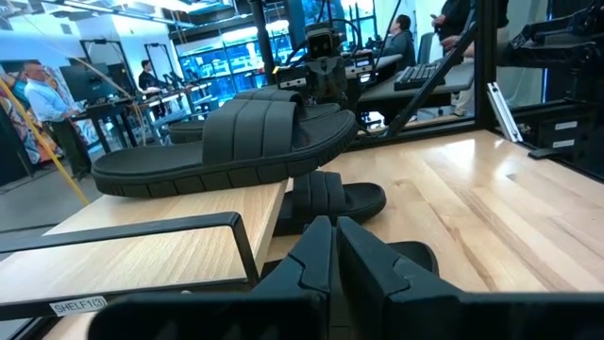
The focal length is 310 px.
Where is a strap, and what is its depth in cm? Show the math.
Location: (248, 128)
Opposite edges: (204, 132), (292, 132)
Size in pixels = 292 - 204 = 88 px
True size ~ 7.4 cm
Depth = focal length * true size / size in pixels = 310 * 7.4 / 88 = 26.1 cm
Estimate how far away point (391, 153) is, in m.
0.701
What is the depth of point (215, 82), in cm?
437.8
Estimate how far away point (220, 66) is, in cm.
432.8
